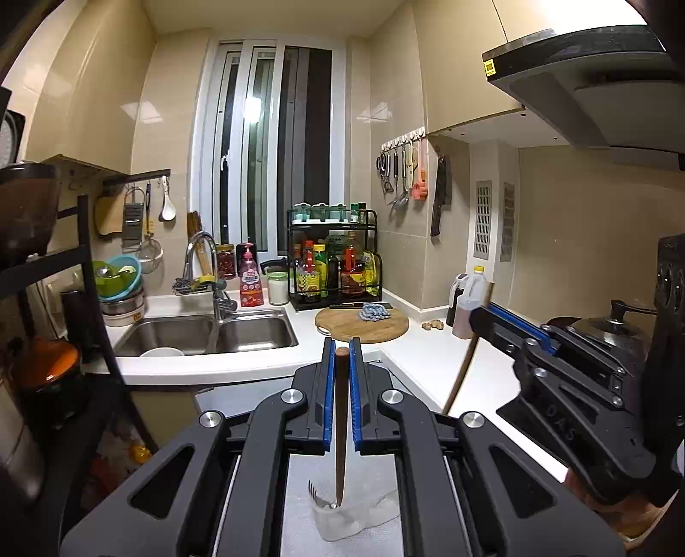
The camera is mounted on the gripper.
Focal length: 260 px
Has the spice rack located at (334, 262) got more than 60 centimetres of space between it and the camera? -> Yes
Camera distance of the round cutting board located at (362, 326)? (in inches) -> ~36.3 inches
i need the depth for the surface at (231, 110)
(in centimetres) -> ~105.9 centimetres
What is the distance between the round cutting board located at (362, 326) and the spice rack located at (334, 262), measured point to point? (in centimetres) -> ~38.2 centimetres
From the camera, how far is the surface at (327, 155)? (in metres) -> ~1.255 metres
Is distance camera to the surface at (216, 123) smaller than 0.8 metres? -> No
